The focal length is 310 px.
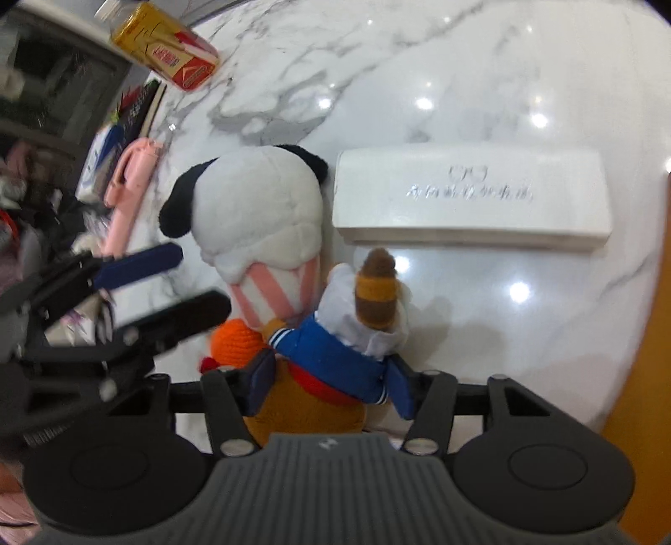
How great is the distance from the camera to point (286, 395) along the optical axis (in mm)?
135

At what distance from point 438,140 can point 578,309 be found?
4.95 inches

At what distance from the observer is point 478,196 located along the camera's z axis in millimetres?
134

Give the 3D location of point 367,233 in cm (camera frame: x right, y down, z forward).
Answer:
(1.7, -2.8, 16.5)

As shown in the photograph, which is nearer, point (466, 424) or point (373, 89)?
point (466, 424)

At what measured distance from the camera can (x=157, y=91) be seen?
0.358 metres

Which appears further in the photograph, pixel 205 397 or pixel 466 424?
pixel 466 424

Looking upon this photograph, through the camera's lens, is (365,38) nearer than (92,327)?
Yes

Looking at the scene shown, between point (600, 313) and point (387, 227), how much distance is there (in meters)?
0.124

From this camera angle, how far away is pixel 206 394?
8.0 cm

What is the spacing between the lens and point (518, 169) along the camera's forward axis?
0.129 m

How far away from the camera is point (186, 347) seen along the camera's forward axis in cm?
24.3

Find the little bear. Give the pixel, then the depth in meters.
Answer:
(319, 377), 0.128 meters

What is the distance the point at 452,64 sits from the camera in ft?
0.557

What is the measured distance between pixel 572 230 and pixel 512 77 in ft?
0.390

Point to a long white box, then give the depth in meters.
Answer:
(474,201), 0.134 meters

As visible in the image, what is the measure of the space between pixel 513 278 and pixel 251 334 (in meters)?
0.143

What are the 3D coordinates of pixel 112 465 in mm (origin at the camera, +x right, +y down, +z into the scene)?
(-43, 35, 41)

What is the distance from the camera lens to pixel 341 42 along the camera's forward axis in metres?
0.217
